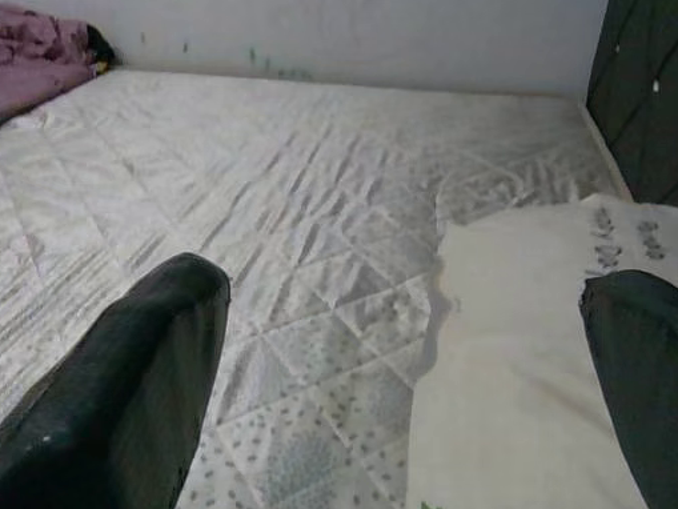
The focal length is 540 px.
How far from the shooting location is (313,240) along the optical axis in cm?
81.7

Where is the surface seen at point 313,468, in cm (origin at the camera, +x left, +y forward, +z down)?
(2.3, 50.3, 19.9)

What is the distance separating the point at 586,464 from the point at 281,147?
88.9 cm

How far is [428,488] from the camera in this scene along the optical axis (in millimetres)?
370

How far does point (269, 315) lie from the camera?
0.679 meters

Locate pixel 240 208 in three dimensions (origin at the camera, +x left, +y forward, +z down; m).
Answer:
(0.160, 0.897, -0.075)

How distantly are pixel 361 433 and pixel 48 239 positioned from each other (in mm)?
582

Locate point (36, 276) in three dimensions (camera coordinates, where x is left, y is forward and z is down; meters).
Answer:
(0.409, 0.754, 0.030)

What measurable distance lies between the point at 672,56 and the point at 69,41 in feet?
4.554

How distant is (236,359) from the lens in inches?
24.32

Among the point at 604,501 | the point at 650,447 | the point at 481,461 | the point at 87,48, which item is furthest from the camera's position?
the point at 87,48

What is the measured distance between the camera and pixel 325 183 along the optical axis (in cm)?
96.5

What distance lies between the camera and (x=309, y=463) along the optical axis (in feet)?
1.664

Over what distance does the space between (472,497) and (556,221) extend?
33.2 cm

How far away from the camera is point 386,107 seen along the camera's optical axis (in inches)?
50.39

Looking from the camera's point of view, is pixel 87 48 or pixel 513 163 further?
pixel 87 48

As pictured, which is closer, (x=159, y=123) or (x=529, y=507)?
(x=529, y=507)

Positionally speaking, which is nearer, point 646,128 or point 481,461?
point 481,461

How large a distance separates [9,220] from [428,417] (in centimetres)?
76.8

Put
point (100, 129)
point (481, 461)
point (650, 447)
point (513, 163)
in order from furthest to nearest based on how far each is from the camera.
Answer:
point (100, 129)
point (513, 163)
point (481, 461)
point (650, 447)

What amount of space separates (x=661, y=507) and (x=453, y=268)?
525mm

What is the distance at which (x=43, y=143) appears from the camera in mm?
1132

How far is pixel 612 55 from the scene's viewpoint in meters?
1.102
